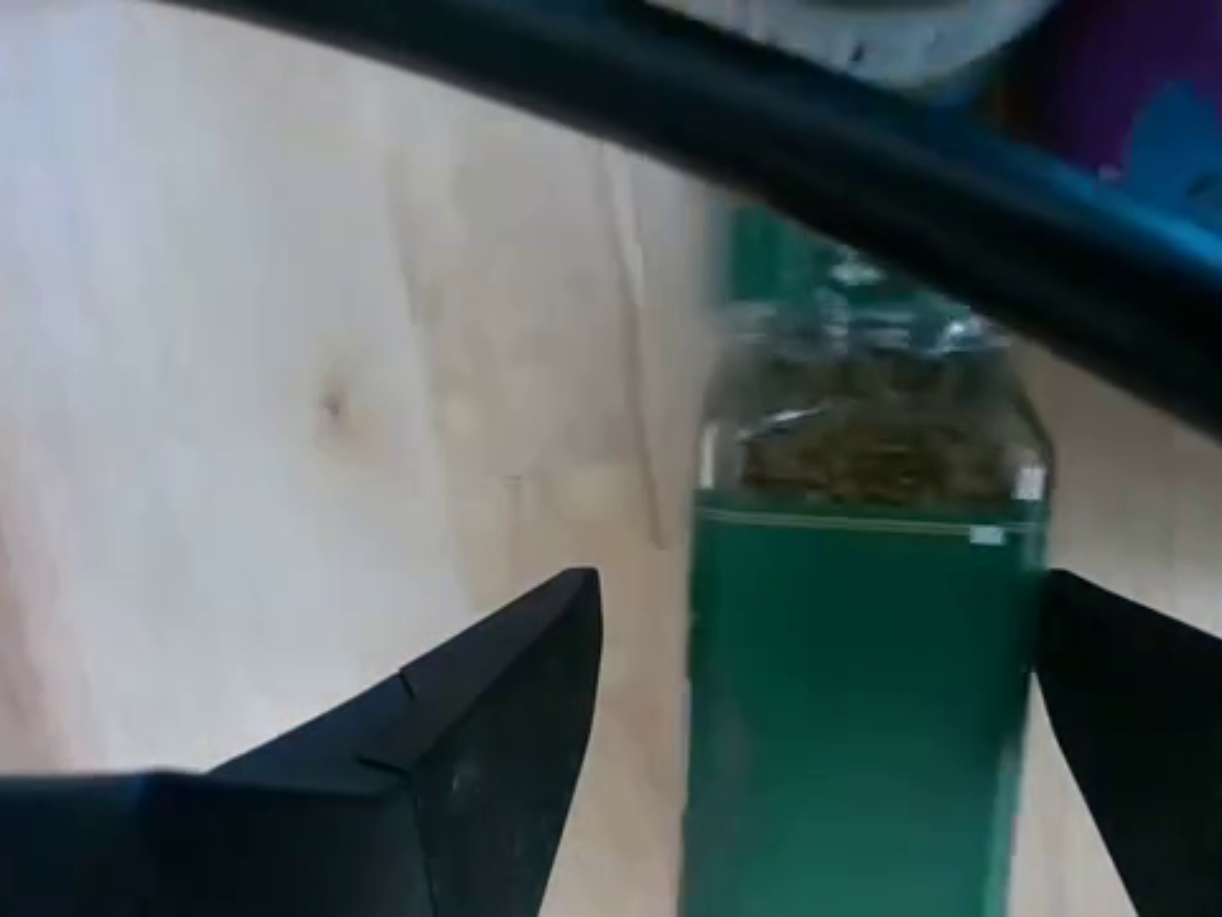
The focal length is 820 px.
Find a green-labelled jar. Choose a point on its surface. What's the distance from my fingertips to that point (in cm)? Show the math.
Where the fingertips would meet: at (816, 600), depth ≈ 10.9 cm
Green-labelled jar: at (866, 640), depth ≈ 9.9 cm
Forward = object depth − fingertip depth = 9.9 − 10.9 = -1.0 cm
Right of the fingertips ≈ 0.5 cm
Down from the fingertips ≈ 0.3 cm
Distance = √(forward² + right² + down²) = √((-1.0)² + 0.5² + 0.3²) = 1.2 cm
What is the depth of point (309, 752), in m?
0.060
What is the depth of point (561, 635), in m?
0.088
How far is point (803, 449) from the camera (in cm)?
9.9
